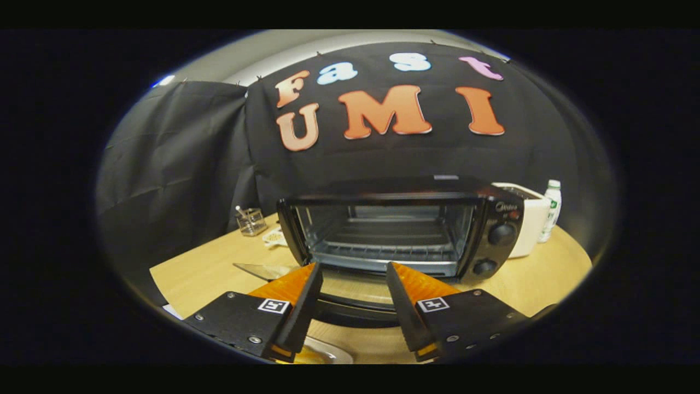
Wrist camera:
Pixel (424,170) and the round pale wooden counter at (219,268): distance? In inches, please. 32.0 inches.
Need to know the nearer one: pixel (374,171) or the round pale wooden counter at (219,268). The round pale wooden counter at (219,268).
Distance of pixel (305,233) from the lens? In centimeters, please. 29.7 centimeters.
